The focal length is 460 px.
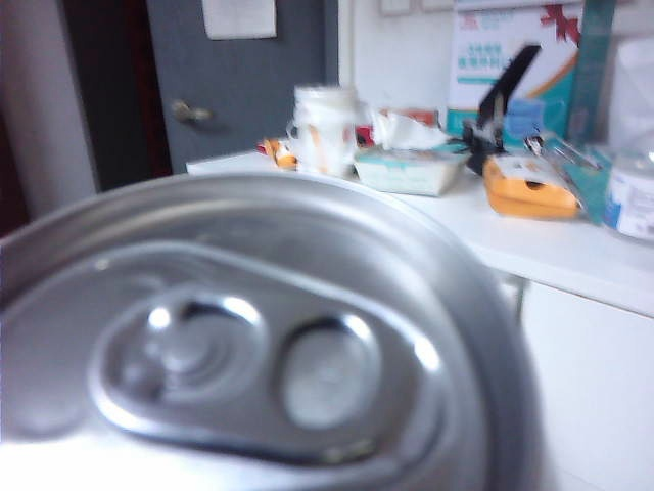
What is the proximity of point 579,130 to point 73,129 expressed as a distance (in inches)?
74.91

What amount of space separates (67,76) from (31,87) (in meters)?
0.19

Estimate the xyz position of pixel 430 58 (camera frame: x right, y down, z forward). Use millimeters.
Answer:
(236, -446, 1125)

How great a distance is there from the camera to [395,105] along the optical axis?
4.044ft

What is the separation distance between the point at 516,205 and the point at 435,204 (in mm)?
99

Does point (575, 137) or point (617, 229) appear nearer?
point (617, 229)

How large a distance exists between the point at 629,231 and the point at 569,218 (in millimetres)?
80

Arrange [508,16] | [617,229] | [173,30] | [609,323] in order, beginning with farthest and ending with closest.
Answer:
[173,30] > [508,16] > [617,229] > [609,323]

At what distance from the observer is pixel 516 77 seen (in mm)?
674

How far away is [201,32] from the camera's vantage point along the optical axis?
54.55 inches

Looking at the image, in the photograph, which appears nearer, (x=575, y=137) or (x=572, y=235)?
(x=572, y=235)

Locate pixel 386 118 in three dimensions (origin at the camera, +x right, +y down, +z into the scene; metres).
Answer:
(0.103, -0.241, 0.890)

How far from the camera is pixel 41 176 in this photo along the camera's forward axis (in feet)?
6.74

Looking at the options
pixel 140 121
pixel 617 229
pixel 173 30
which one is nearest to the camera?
pixel 617 229

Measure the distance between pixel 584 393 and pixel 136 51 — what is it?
1.93m

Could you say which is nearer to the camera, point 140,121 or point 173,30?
point 173,30

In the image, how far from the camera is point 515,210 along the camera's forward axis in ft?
1.73

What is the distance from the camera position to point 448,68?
1.10 metres

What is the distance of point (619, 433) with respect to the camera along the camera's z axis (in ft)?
1.36

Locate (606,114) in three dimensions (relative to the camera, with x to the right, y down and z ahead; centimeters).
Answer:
(52.8, -25.0, 90.0)

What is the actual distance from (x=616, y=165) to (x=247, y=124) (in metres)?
1.19

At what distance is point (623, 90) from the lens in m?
0.61

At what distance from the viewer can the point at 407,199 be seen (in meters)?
0.60
